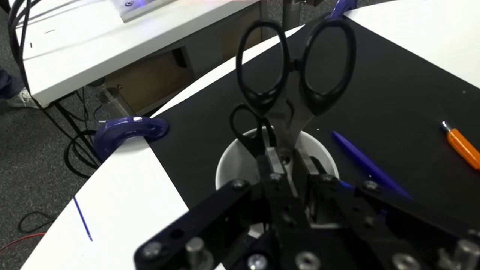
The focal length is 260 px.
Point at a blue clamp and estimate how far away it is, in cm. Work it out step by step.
Location: (125, 128)
Opposite edges: (94, 145), (159, 118)
Span in the image = sqrt((159 - 94)^2 + (145 - 118)^2) = 70 px
Real span ≈ 8.9 cm
Distance from the camera = focal length * real span / span in the image = 260 * 8.9 / 70 = 33.1 cm
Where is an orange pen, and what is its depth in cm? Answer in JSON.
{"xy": [459, 143], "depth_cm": 27.6}
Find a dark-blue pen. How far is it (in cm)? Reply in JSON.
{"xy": [370, 168], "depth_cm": 27.3}
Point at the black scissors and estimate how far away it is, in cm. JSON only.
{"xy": [309, 103], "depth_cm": 15.1}
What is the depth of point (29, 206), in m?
1.119
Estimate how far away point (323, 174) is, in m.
0.131
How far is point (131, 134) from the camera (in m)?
0.332
